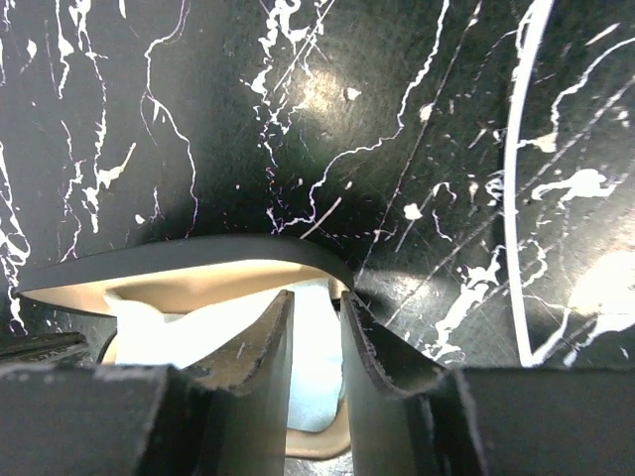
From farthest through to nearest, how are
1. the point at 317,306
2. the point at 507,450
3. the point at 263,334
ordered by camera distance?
the point at 317,306, the point at 263,334, the point at 507,450

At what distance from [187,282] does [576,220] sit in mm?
159

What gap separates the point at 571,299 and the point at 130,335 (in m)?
0.196

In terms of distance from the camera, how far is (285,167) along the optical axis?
15.9 cm

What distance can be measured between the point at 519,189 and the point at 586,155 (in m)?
0.022

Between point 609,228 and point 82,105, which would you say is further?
point 82,105

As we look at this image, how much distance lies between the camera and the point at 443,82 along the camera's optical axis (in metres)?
0.127

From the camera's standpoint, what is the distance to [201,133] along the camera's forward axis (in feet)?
0.543

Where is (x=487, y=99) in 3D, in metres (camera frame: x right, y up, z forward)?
(0.054, 0.046, 0.125)

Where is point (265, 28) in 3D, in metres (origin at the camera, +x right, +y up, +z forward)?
(-0.020, 0.078, 0.140)

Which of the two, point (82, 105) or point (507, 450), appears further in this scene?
point (82, 105)

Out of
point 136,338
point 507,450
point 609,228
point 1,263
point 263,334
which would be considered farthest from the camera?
point 1,263

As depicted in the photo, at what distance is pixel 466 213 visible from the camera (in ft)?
0.463

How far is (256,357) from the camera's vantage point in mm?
91

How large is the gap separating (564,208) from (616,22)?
0.055 metres

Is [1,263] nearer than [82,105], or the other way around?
[82,105]

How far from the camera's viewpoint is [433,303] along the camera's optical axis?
0.524ft

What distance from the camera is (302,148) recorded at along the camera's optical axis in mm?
153

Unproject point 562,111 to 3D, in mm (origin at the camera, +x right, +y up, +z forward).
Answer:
(74, 40, 119)

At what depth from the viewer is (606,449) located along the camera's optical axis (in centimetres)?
3.1

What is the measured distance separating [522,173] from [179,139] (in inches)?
5.44

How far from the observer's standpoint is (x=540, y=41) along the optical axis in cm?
11.4

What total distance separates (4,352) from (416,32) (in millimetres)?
218
